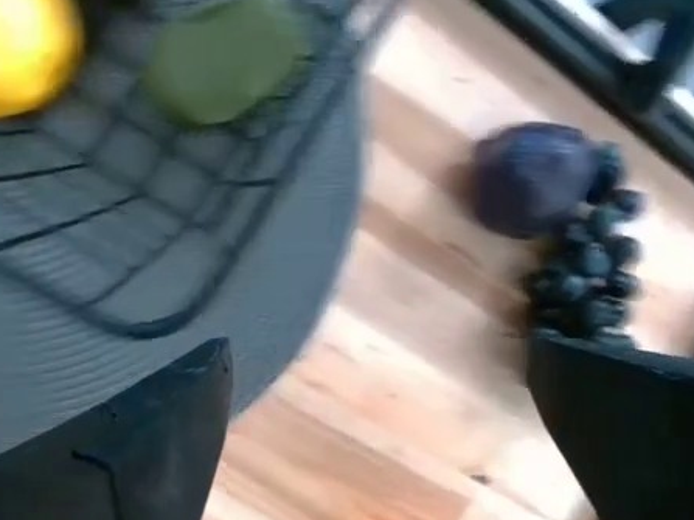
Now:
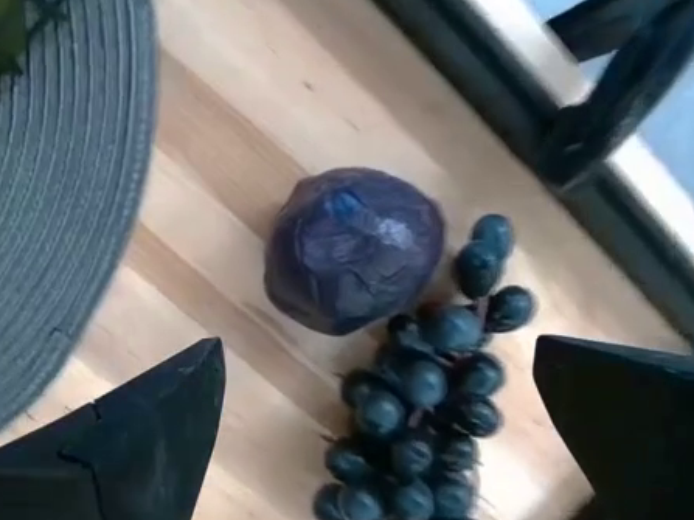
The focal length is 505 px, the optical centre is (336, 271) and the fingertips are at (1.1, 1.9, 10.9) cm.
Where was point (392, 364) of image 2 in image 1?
[563, 257]
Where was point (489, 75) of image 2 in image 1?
[578, 47]
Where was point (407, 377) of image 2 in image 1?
[580, 261]
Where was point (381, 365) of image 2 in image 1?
[548, 265]
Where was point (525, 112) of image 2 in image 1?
[609, 69]
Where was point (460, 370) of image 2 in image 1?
[615, 249]
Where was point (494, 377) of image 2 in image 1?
[637, 254]
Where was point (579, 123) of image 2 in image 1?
[650, 69]
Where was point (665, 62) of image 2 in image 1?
out of view
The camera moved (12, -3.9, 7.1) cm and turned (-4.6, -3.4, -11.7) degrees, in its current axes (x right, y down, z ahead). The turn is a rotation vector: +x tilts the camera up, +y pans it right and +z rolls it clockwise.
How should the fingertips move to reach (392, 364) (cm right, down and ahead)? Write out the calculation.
Same point in image 1: (563, 257)
Lens distortion: small
Corrected for the turn = (563, 257) rotated by (4.6, 3.4, 11.7) degrees = (603, 267)
Disparity in x = 603 - 392 = 211 px
Pixels from centre = 603 - 336 = 267 px
Depth = (focal length * move right - pixels from centre * move ahead) / disparity = (505 * 12 - 267 * 7.1) / 211 = (6060 - 1895.7) / 211 = 4164.3 / 211 = 19.7 cm
Right of the camera = (x - centre x) * depth / focal length = (392 - 336) * 19.7 / 505 = 2.2 cm
Down from the camera = (y - centre y) * depth / focal length = (364 - 271) * 19.7 / 505 = 3.6 cm
Offset = (right, down, depth) - fingertips = (2.2, 3.6, 19.7) - (1.1, 1.9, 10.9) = (1.1, 1.7, 8.8) cm
Between the fingers? no
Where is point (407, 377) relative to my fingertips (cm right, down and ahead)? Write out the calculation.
Same point in image 1: (580, 261)
Lens distortion: small
Corrected for the turn = (580, 261) rotated by (4.6, 3.4, 11.7) degrees = (619, 274)
Disparity in x = 619 - 407 = 212 px
Pixels from centre = 619 - 336 = 283 px
Depth = (focal length * move right - pixels from centre * move ahead) / disparity = (505 * 12 - 283 * 7.1) / 212 = (6060 - 2009.3) / 212 = 4050.7 / 212 = 19.1 cm
Right of the camera = (x - centre x) * depth / focal length = (407 - 336) * 19.1 / 505 = 2.7 cm
Down from the camera = (y - centre y) * depth / focal length = (377 - 271) * 19.1 / 505 = 4.0 cm
Offset = (right, down, depth) - fingertips = (2.7, 4.0, 19.1) - (1.1, 1.9, 10.9) = (1.6, 2.1, 8.2) cm
Between the fingers? no
